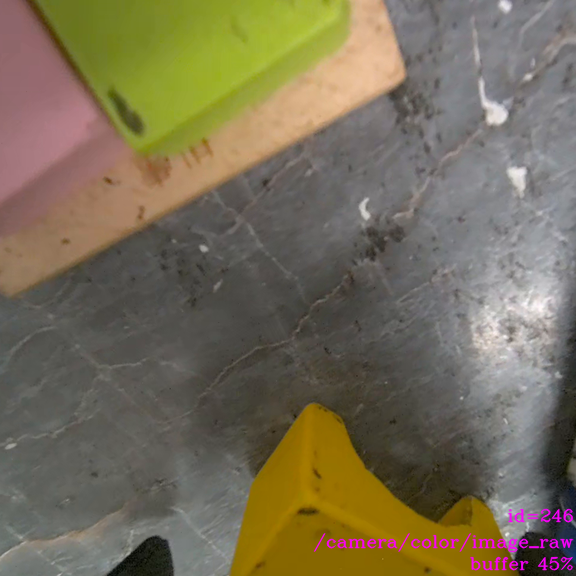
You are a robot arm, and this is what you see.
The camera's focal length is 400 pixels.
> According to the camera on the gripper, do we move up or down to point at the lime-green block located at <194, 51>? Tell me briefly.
Should be up.
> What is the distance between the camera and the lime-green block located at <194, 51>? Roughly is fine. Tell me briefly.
4 cm, roughly.
